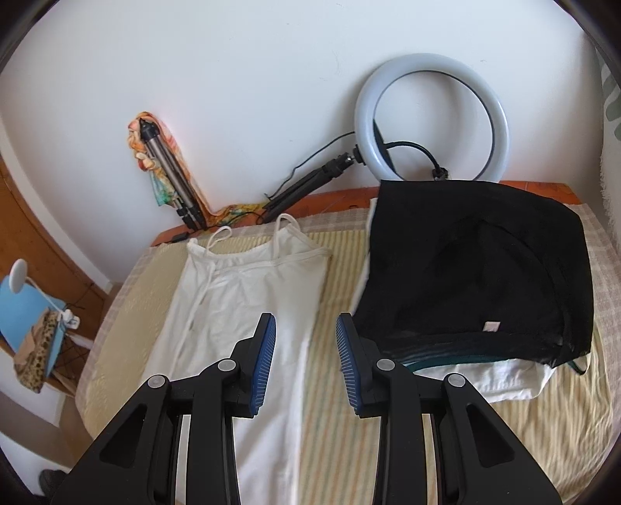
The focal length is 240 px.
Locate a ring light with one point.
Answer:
[433, 117]

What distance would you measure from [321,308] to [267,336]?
0.662 ft

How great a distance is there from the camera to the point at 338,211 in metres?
0.423

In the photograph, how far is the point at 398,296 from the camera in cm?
18.6

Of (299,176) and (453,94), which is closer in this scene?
(453,94)

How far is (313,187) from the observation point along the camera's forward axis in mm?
411

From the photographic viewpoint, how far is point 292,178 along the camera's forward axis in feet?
1.530

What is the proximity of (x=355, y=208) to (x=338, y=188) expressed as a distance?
3.33 inches

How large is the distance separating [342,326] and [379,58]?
0.376 meters

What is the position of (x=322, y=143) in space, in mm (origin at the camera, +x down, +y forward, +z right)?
(-207, 396, 30)

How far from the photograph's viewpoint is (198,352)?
0.298 m

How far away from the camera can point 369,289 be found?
20.3cm

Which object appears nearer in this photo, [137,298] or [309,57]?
[309,57]

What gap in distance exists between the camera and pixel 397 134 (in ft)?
1.098

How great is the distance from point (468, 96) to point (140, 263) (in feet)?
2.913

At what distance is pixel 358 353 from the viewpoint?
0.086 metres

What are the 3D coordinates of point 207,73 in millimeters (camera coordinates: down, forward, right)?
(-335, 312, -178)

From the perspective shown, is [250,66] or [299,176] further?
[299,176]
